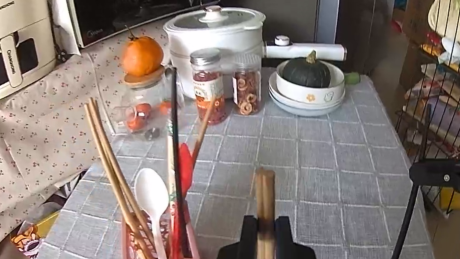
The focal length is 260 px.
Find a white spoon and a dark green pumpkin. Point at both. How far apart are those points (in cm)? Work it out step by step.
White spoon: at (152, 194), depth ≈ 24.5 cm
Dark green pumpkin: at (304, 71), depth ≈ 49.5 cm
Offset in the image plane ≈ 28.1 cm
Depth offset = 49.5 - 24.5 = 25.0 cm
Total distance = sqrt(offset in the image plane^2 + depth offset^2) = sqrt(28.1^2 + 25.0^2) = 37.6 cm
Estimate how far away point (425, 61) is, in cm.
96.7
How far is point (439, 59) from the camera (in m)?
0.46
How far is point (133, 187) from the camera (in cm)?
39.9
